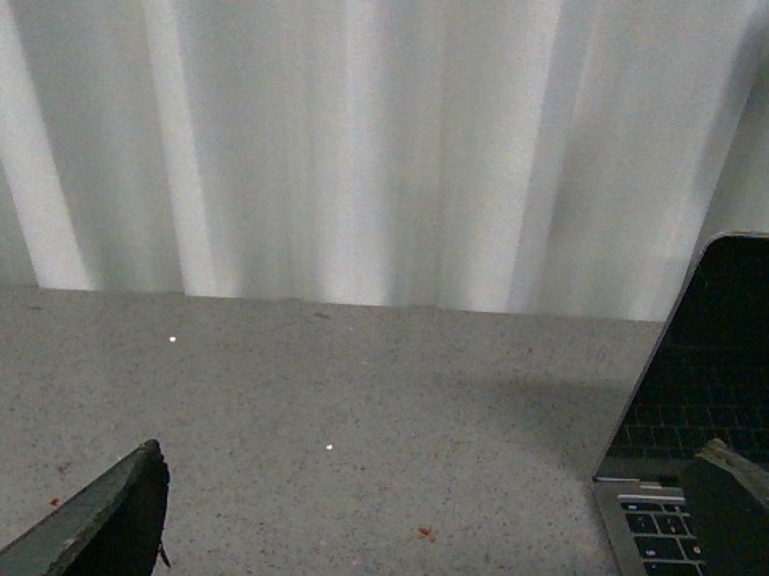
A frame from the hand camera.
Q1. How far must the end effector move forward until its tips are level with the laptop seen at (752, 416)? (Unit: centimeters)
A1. Around 22.1 cm to go.

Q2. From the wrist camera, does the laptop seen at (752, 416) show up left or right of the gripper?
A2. That's right.

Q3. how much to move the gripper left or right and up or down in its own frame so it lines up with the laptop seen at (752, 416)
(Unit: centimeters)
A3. Shift 21.9 cm right and 16.2 cm down.

